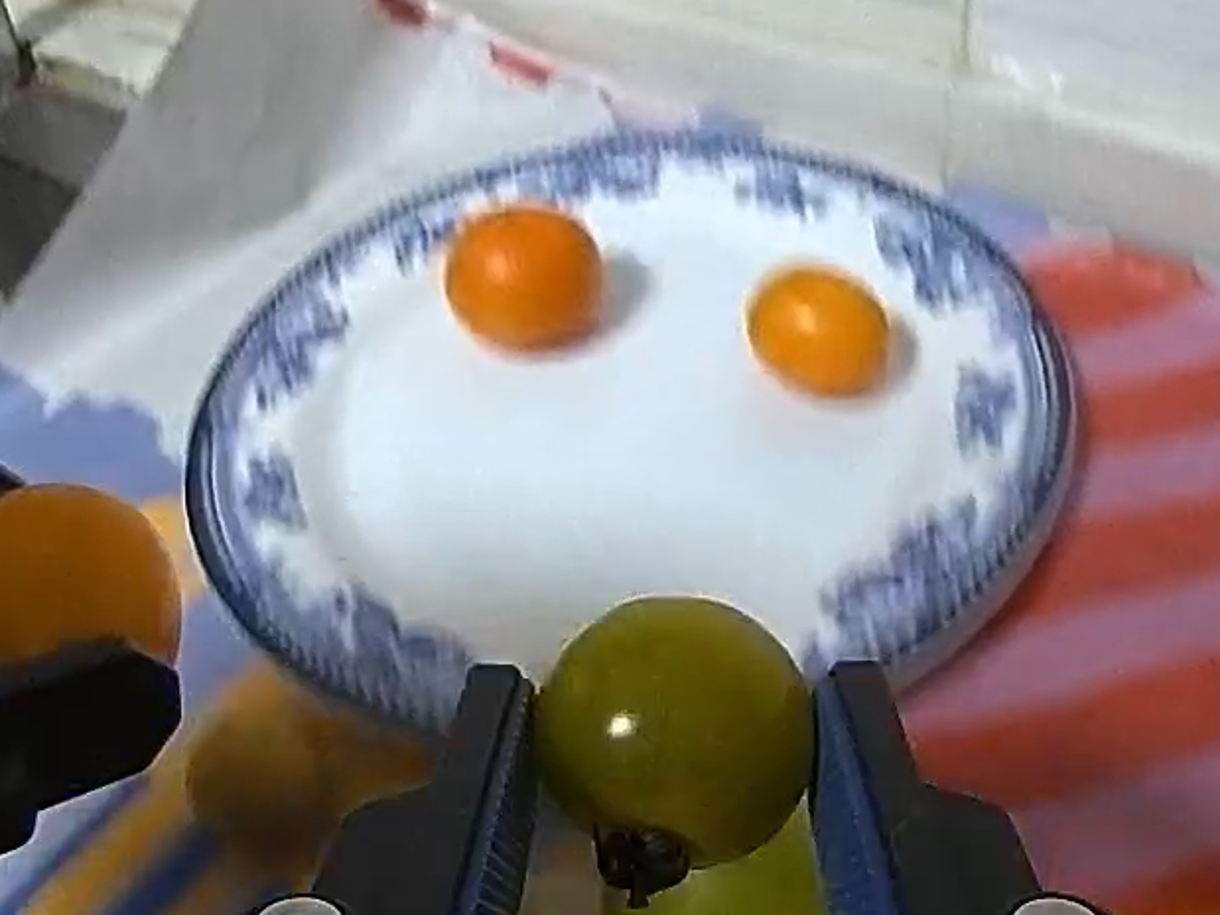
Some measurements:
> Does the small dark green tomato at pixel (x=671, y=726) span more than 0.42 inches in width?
yes
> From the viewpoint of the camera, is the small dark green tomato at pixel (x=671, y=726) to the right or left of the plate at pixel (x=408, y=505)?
right
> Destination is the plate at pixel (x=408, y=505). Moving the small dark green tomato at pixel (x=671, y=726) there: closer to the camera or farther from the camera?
farther
